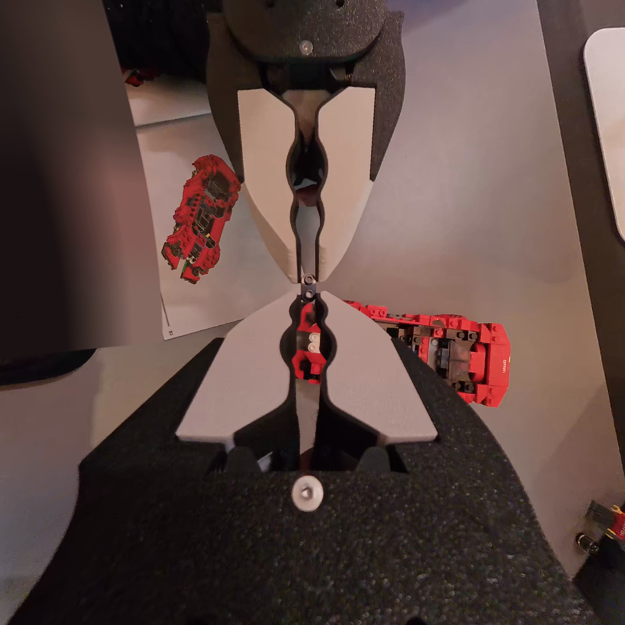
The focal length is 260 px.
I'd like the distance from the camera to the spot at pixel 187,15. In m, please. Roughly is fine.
0.17
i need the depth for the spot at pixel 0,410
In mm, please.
204
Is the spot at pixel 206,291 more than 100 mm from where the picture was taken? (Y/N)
Y
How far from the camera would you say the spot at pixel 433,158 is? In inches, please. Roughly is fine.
10
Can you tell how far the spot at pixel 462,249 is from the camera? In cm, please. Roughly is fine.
24
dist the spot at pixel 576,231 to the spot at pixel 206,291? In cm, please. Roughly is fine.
35
